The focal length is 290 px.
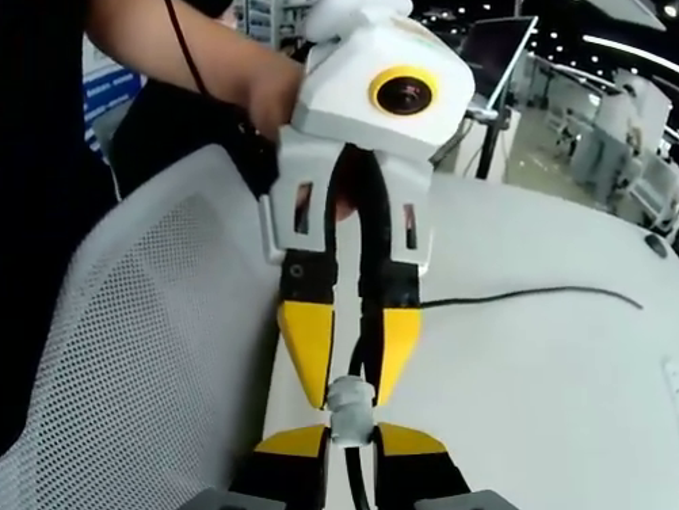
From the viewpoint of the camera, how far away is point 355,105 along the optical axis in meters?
0.11

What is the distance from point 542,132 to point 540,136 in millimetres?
125

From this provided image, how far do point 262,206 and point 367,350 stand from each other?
0.08 m

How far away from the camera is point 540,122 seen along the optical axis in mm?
3543

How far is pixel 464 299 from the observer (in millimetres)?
300

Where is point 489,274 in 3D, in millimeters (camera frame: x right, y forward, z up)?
(192, 332, -21)

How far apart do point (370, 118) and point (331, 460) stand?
0.23 metres

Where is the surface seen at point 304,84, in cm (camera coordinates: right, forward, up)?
(-1.5, 10.5, 7.2)

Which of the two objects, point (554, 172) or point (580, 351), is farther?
point (554, 172)

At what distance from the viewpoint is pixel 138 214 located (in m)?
0.18

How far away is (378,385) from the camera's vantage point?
11.9 centimetres

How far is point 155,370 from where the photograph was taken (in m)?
0.17

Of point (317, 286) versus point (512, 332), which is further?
point (512, 332)

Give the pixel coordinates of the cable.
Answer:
(362, 493)

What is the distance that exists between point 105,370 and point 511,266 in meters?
0.45

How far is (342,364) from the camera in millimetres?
243

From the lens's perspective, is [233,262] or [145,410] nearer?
[145,410]

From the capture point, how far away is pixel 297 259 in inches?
4.67
